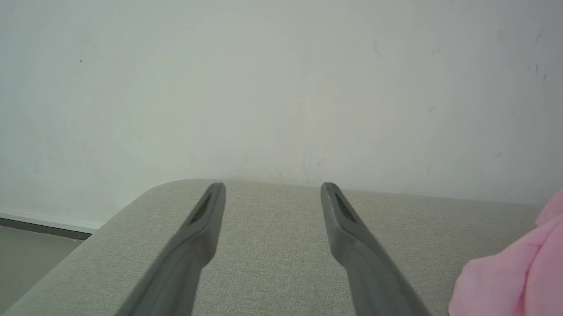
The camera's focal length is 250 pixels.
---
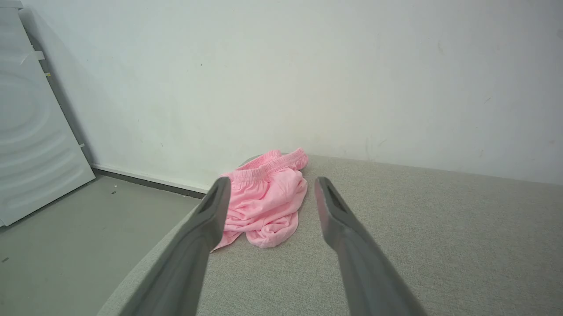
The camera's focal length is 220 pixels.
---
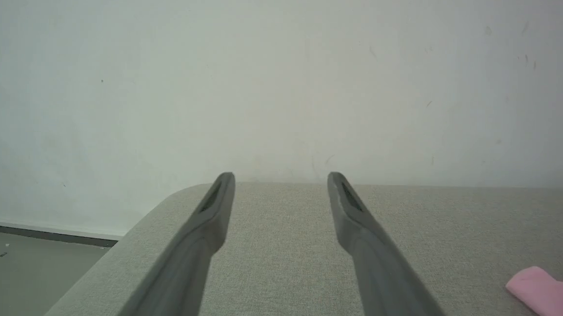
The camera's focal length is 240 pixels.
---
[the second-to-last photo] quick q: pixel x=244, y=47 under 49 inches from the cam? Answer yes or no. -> yes
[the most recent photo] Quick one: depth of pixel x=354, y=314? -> 8.6 inches
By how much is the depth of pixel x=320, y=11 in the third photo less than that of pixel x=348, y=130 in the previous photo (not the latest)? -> 7.3 inches
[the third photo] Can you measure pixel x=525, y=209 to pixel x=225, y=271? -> 16.6 inches
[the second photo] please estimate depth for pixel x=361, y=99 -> 22.1 inches
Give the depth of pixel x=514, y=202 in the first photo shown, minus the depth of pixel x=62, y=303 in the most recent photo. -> 8.8 inches
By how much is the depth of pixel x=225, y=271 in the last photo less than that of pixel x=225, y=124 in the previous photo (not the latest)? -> 19.4 inches
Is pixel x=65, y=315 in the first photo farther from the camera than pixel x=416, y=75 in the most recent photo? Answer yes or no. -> no
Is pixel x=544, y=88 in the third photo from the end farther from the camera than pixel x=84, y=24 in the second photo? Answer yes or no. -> no
